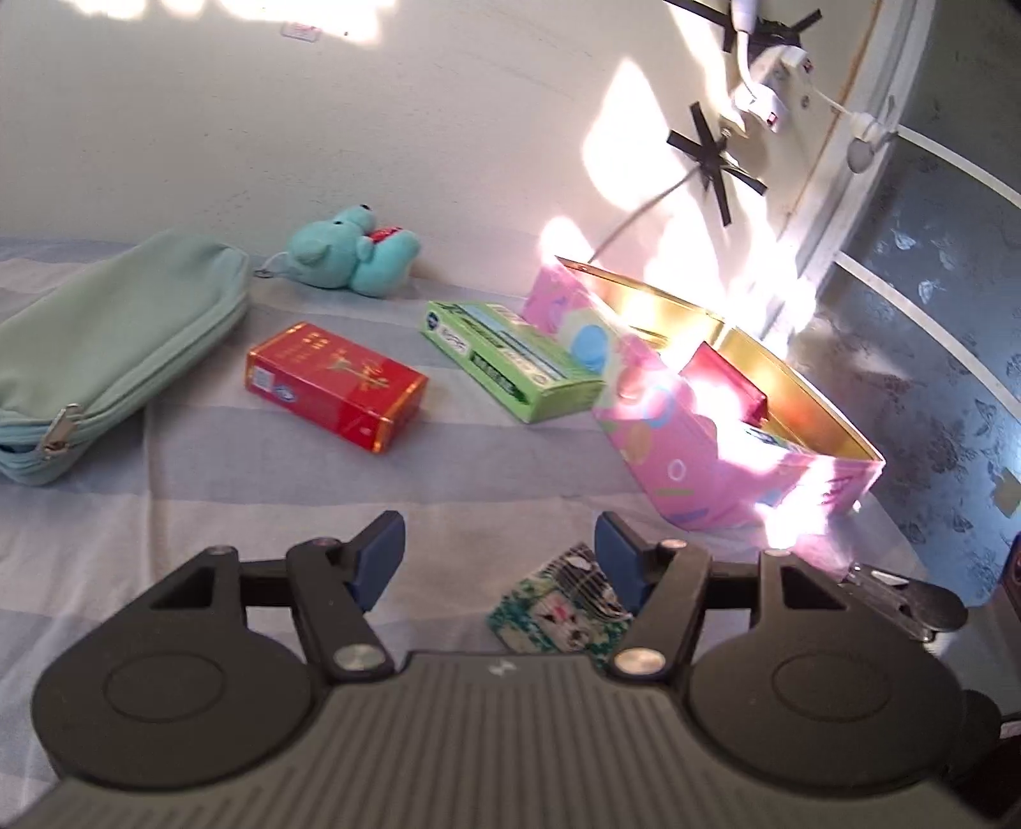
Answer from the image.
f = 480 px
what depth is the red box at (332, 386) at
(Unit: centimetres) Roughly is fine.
23 centimetres.
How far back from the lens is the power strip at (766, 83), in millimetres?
Estimated at 422 millimetres.
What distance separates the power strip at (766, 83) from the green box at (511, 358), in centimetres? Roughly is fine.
51 centimetres
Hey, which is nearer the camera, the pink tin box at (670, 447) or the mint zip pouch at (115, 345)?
The mint zip pouch is in front.
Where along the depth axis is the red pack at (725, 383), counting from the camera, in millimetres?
Looks like 445 millimetres.
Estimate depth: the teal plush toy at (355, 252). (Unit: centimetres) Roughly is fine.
About 35 centimetres.
